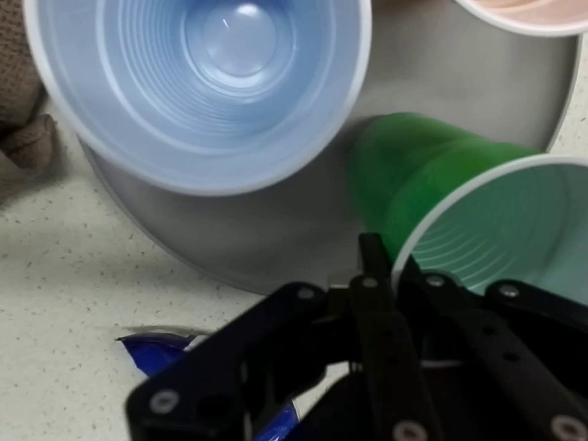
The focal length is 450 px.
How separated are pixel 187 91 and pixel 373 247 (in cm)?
11.7

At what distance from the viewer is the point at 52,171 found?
0.845 ft

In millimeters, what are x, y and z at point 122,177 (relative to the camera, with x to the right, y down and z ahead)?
(-96, -24, 252)

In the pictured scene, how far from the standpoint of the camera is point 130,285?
0.288 metres

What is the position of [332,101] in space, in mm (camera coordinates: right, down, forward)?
(12, -36, 137)

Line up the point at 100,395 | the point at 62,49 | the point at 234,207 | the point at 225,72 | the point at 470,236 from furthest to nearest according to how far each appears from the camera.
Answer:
1. the point at 100,395
2. the point at 234,207
3. the point at 225,72
4. the point at 470,236
5. the point at 62,49

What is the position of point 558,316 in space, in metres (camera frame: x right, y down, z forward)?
(0.064, 0.023, 0.109)

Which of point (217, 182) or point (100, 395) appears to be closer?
point (217, 182)

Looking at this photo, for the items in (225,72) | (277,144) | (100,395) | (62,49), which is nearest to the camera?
(62,49)

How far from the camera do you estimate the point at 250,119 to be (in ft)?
0.670

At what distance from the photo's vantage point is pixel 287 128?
16.0 centimetres

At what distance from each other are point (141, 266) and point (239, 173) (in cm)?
16.3

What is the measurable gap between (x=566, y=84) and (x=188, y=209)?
0.224 metres

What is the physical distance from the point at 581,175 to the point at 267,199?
0.536ft

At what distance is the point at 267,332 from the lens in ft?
0.346

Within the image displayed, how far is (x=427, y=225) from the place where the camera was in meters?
0.135

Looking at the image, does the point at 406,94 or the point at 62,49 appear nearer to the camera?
the point at 62,49

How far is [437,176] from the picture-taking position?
0.468ft

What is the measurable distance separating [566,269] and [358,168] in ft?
0.333

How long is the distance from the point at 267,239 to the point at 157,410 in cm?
19.4

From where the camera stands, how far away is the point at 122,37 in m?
0.160

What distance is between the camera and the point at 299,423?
0.084 meters
